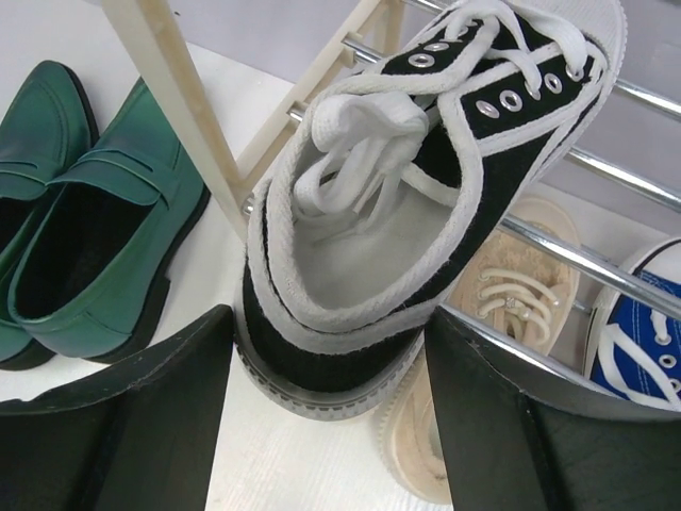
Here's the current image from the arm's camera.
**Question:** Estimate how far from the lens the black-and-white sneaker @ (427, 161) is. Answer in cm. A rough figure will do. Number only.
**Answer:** 13

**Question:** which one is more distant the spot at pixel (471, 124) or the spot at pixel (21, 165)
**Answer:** spot at pixel (21, 165)

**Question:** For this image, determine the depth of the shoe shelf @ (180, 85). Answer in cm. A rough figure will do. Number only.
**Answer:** 13

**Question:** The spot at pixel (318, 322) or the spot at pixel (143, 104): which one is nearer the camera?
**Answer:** spot at pixel (318, 322)

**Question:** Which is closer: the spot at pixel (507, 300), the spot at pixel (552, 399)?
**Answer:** spot at pixel (552, 399)

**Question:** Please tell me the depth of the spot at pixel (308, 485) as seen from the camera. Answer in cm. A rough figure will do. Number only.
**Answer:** 34

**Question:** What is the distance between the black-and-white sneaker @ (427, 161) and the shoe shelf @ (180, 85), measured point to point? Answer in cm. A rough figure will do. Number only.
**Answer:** 8

